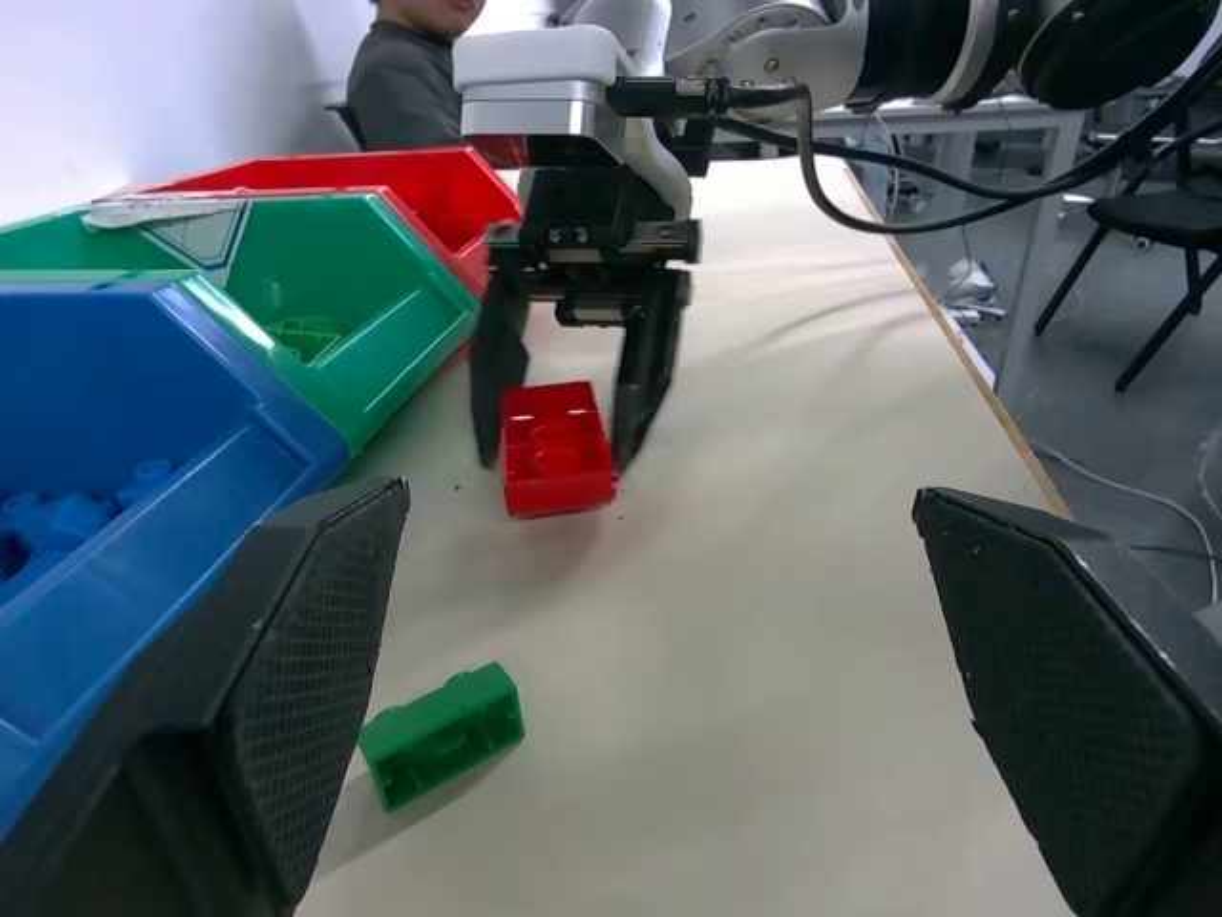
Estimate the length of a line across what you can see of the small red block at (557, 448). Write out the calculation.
Real size ≈ 3.2 cm
Edges: (503, 455), (608, 442)
Apparent size = sqrt((608 - 503)^2 + (455 - 442)^2) = 106 px
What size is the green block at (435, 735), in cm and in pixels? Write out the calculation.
Real size ≈ 3.2 cm
Edges: (370, 769), (517, 695)
Apparent size = sqrt((517 - 370)^2 + (769 - 695)^2) = 165 px
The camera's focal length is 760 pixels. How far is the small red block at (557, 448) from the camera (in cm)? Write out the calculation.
Depth = focal length * real size / apparent size = 760 * 3.2 / 106 = 22.9 cm
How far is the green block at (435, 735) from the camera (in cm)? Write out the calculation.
Depth = focal length * real size / apparent size = 760 * 3.2 / 165 = 14.7 cm
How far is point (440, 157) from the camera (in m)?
0.402
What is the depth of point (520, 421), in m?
0.239
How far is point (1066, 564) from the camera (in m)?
0.070
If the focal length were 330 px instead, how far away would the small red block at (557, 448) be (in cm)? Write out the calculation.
Depth = focal length * real size / apparent size = 330 * 3.2 / 106 = 10.0 cm
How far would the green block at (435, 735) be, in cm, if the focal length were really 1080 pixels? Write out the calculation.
Depth = focal length * real size / apparent size = 1080 * 3.2 / 165 = 20.9 cm
